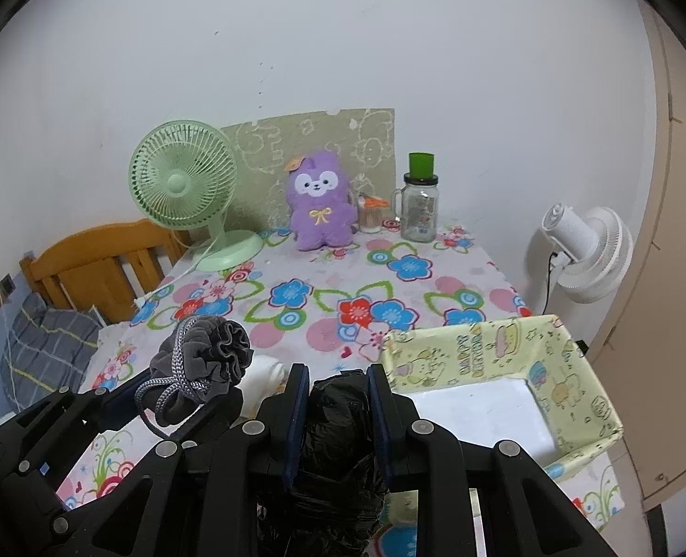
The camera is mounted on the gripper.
the empty yellow box at pixel (567, 354) depth from viewpoint	8.4 in
the black plastic bag at pixel (334, 447) distance to camera	3.6 in
depth at the spot at (130, 284)	30.8 in
